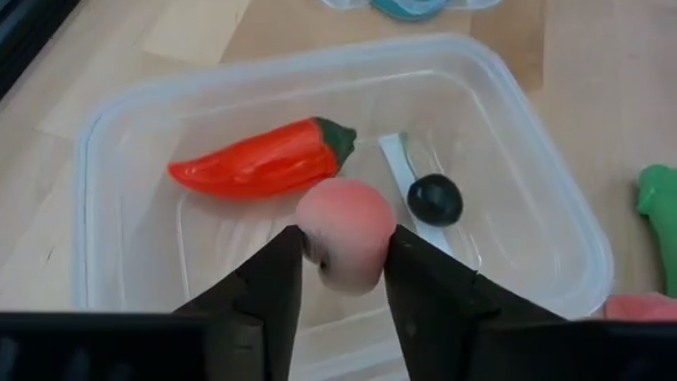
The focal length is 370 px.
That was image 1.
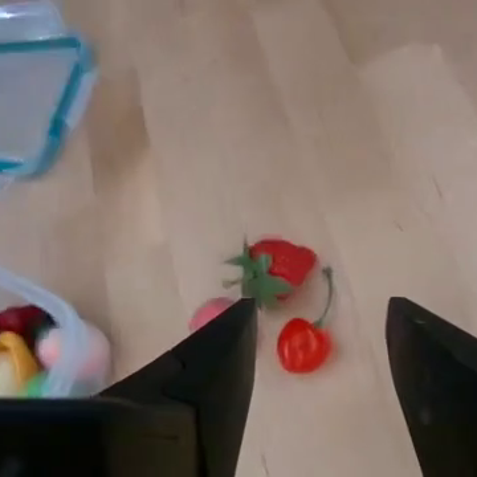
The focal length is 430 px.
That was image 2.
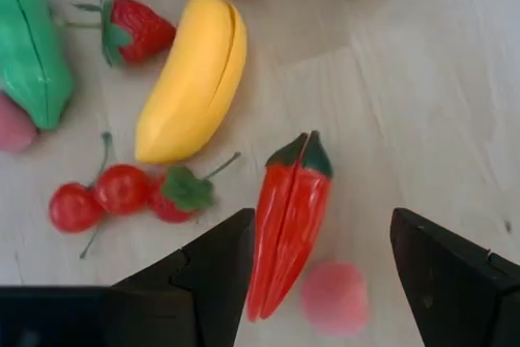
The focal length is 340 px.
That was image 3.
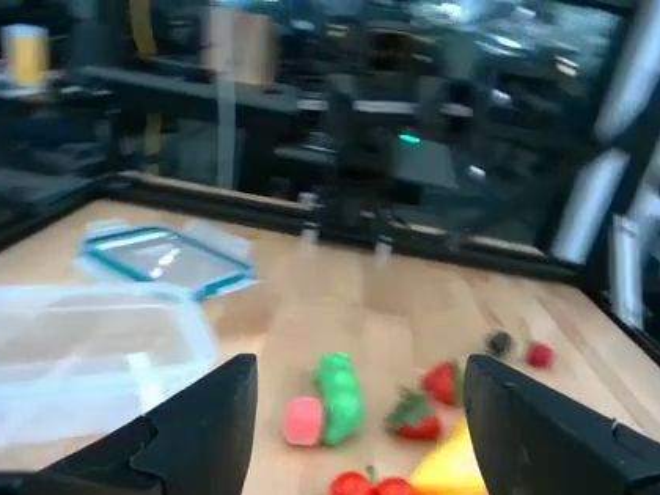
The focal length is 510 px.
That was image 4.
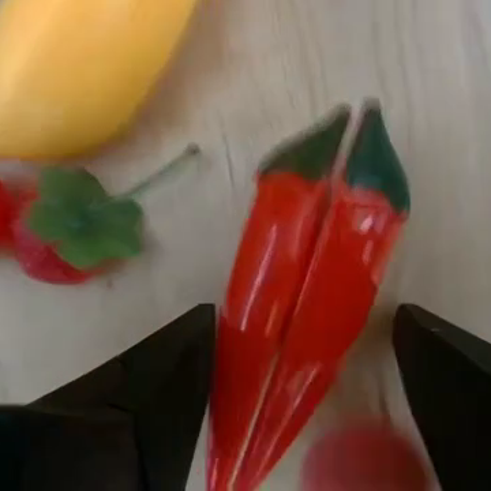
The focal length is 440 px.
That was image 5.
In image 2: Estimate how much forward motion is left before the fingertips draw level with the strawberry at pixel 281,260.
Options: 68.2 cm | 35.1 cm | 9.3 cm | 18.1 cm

9.3 cm

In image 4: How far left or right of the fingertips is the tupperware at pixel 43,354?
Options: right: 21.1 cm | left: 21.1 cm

left: 21.1 cm

